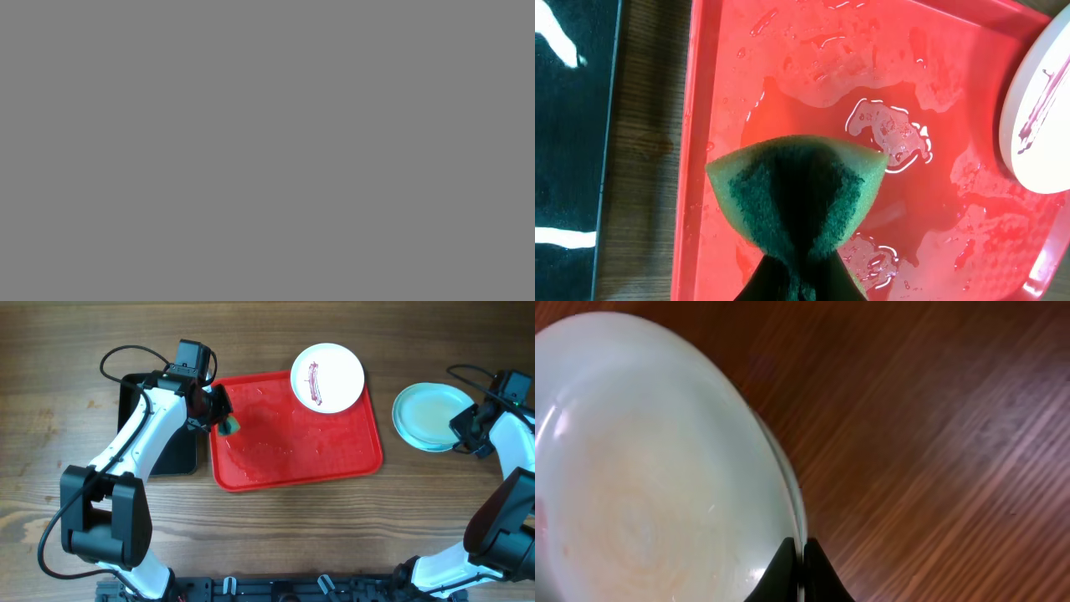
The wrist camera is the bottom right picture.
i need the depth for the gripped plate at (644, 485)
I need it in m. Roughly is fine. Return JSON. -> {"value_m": 0.14}
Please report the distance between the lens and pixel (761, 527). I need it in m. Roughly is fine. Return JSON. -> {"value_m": 0.13}
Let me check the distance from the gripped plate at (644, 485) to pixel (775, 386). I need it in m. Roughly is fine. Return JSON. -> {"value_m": 0.09}
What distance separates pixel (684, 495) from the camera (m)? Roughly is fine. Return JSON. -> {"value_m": 0.14}
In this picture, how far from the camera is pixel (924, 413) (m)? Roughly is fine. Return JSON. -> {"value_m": 0.14}
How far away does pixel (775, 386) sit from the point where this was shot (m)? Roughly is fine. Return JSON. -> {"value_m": 0.14}
